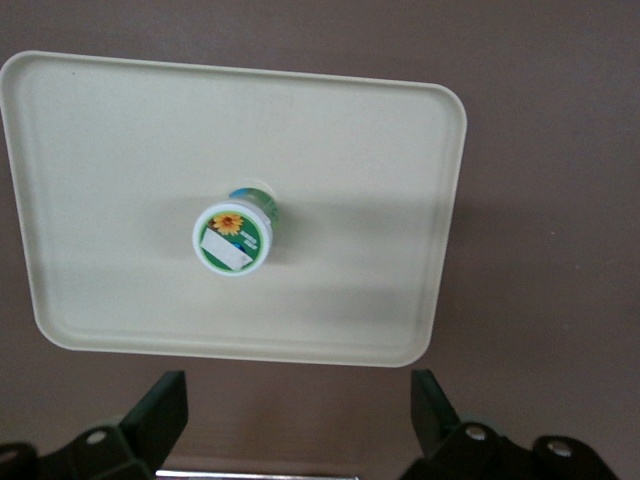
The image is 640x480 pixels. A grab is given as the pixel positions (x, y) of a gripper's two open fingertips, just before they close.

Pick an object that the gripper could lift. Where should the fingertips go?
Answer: [[197, 200], [279, 257]]

